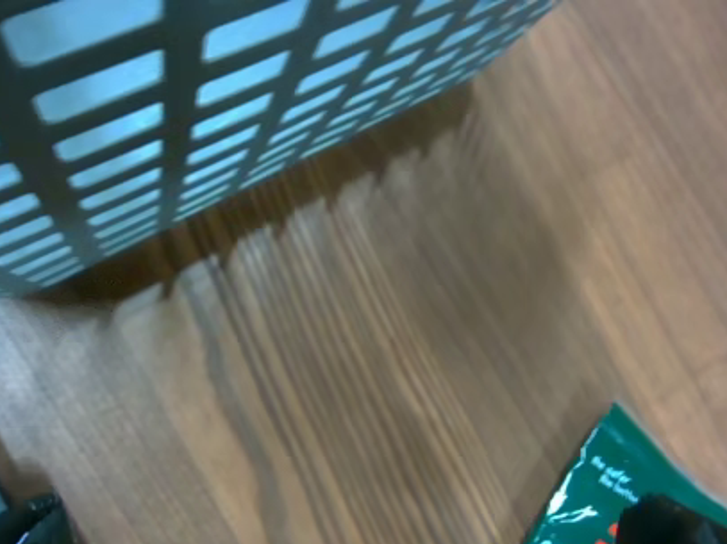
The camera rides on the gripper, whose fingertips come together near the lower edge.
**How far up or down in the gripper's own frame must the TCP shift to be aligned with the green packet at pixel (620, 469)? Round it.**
Move the gripper 7 inches down.

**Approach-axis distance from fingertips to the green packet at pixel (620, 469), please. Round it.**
Approx. 8 inches.

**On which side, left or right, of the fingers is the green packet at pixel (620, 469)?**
For the green packet at pixel (620, 469), it's right.

